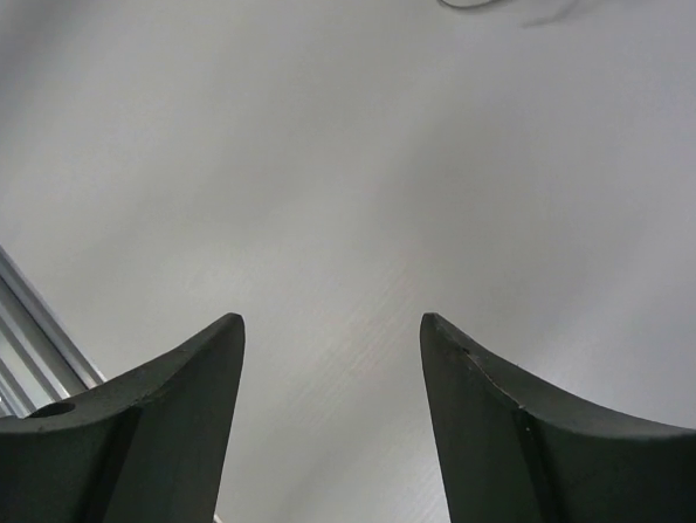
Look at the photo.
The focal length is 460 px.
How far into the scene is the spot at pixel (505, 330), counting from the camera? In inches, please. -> It's about 12.7 inches away.
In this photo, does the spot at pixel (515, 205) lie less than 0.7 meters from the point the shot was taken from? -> Yep.
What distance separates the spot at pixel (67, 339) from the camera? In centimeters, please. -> I'd say 44.1 centimeters.
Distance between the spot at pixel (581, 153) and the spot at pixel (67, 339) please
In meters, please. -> It comes to 0.480 meters.
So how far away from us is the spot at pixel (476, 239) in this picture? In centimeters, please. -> Somewhere near 33.5 centimeters.
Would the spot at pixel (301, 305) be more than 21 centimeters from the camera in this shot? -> Yep.
